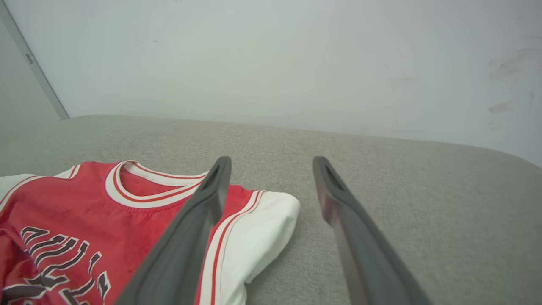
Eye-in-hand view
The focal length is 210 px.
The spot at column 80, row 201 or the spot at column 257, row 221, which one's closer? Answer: The spot at column 257, row 221
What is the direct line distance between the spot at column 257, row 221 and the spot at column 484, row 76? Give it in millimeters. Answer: Around 552 millimeters
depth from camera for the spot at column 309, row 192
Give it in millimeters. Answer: Around 257 millimeters
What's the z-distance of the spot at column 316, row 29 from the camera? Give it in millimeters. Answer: Around 448 millimeters
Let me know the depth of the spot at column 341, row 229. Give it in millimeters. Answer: Around 73 millimeters
